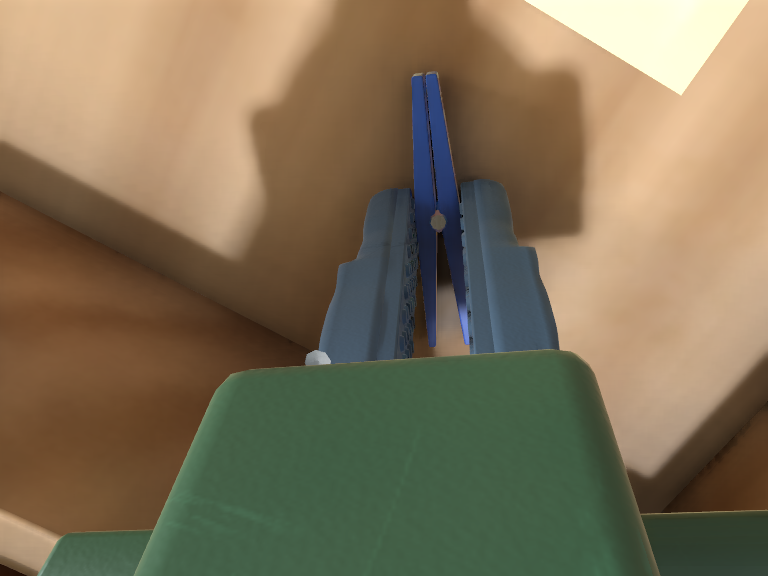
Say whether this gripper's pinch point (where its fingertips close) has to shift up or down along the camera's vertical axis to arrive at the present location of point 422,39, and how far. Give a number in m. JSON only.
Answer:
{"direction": "up", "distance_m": 0.041}

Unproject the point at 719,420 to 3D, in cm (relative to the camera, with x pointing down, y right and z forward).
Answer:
(4.0, 10.0, 18.8)

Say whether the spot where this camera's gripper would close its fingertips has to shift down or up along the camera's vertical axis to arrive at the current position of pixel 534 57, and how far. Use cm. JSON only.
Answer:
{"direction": "up", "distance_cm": 3.7}

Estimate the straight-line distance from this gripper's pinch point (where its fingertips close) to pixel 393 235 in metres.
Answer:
0.03

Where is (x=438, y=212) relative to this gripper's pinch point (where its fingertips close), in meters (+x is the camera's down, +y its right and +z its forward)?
(0.001, -0.001, -0.007)

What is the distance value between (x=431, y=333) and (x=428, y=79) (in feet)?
0.22

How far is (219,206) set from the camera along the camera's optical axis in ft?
0.58

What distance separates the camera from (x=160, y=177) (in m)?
0.17

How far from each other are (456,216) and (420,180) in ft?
0.04

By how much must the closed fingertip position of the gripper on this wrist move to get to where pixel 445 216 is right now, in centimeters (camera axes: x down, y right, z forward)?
(0.2, 0.1, -0.7)

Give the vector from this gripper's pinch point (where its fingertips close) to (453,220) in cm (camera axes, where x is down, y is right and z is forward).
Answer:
(0.3, 0.3, -0.7)

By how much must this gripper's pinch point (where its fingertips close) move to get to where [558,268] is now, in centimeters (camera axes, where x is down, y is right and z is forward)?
(1.4, 3.4, 0.7)

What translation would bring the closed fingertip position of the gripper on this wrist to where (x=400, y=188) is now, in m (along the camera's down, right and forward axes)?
(-0.007, -0.010, 0.003)

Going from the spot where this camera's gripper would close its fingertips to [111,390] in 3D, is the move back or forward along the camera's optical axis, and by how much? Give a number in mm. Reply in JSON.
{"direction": "back", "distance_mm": 30}

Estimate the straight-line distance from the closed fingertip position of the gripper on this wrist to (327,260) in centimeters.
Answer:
3.5

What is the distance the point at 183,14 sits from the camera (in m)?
0.16

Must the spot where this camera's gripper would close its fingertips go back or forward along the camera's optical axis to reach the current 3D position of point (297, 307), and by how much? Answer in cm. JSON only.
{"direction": "forward", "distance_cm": 1.9}

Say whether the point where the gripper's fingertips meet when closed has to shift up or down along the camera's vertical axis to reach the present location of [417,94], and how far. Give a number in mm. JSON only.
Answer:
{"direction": "up", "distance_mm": 26}

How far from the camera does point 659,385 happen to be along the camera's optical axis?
18.5 centimetres
